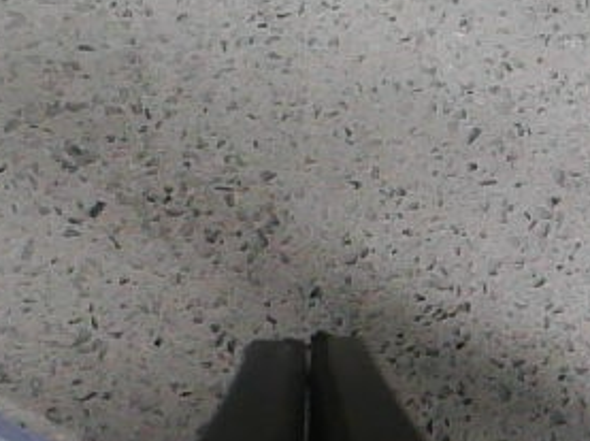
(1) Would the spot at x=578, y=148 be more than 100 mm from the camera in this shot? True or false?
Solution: True
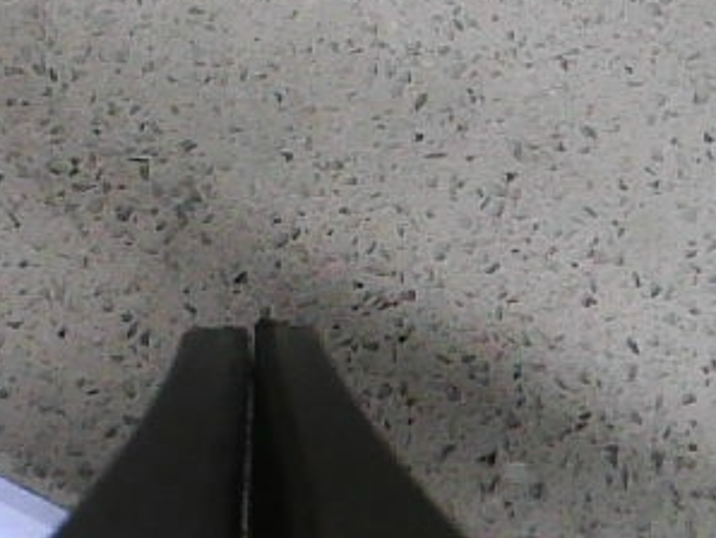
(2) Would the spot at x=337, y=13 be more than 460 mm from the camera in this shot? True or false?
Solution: False
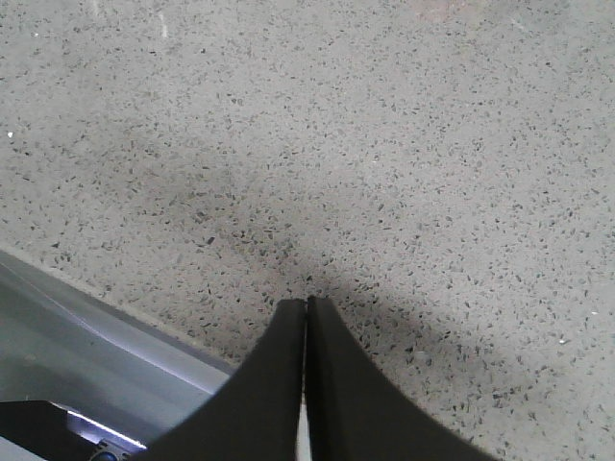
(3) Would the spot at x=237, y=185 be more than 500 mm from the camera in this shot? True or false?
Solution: False
